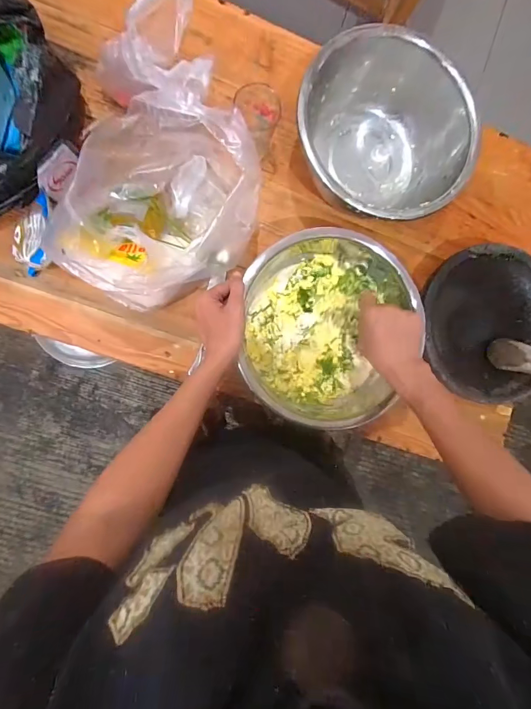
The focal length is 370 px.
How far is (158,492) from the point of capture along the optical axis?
36.5 centimetres

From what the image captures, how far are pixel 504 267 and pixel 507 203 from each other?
141mm

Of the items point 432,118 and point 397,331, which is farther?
point 432,118

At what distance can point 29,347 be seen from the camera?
1.216 m

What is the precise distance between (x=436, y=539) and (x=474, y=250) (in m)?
0.461

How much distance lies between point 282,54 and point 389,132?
0.216 m

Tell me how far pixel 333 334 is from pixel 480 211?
355 millimetres

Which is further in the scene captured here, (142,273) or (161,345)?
(161,345)

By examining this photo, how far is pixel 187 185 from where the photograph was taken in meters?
0.535

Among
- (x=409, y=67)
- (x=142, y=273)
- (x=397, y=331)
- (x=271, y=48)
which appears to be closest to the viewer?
(x=142, y=273)

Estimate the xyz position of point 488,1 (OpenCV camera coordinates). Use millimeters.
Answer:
(829, -1310, 1390)

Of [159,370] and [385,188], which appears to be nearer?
[159,370]

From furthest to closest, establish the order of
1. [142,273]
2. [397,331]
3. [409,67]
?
[409,67] → [397,331] → [142,273]

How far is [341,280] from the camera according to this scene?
0.556 metres

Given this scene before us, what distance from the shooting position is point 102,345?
562mm

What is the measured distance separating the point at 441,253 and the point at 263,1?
1423 millimetres

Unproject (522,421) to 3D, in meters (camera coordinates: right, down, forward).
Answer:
(1.099, 0.287, 1.601)

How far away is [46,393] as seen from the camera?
49.14 inches

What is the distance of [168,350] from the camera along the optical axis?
1.907ft

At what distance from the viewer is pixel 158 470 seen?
0.367 metres

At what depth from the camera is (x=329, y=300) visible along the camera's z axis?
0.559 metres

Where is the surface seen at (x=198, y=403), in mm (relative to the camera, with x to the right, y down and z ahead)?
(-75, 54, 416)

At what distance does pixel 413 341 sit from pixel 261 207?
32.4 centimetres
